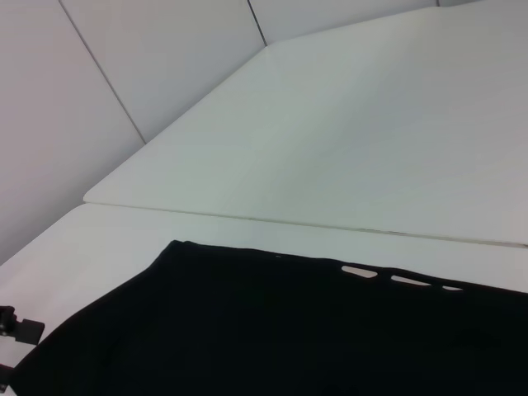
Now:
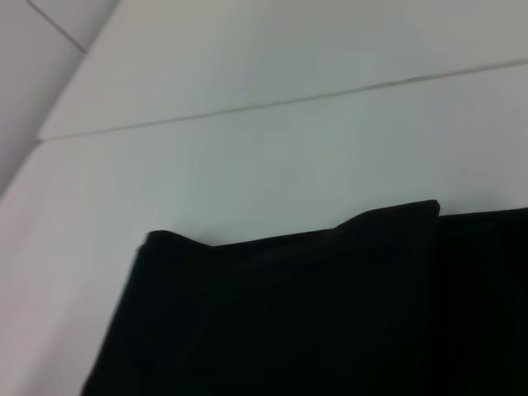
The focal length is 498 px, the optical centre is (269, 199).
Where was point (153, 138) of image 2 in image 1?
[180, 224]
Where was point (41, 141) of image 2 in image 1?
[86, 202]
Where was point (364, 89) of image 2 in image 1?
[356, 230]
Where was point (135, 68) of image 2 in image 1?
[183, 167]
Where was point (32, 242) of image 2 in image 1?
[47, 283]
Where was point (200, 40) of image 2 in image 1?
[242, 159]
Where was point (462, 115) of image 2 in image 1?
[423, 268]
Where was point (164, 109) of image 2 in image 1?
[196, 204]
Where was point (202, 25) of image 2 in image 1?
[248, 148]
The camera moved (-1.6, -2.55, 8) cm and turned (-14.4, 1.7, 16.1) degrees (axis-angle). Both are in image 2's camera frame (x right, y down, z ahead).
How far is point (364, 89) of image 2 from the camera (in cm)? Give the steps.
In image 1: (356, 230)
Lens distortion: small
With the camera's turn undone = (356, 230) rotated by (14.4, -1.7, -16.1) degrees = (330, 81)
Parallax in x = 330 - 364 = -34 px
Pixels from centre = 330 - 269 = 61 px
Depth = (focal length * move right - pixels from centre * move ahead) / parallax = (498 * (-1.6) - 61 * 8) / (-34) = (-796.8 - 488) / (-34) = -1284.8 / (-34) = 37.8 cm
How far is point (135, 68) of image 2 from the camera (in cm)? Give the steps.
In image 1: (183, 167)
Lens distortion: small
With the camera's turn undone = (183, 167) rotated by (14.4, -1.7, -16.1) degrees = (140, 67)
Parallax in x = 140 - 135 = 5 px, too small to triangulate
Estimated depth ≈ 66.4 cm
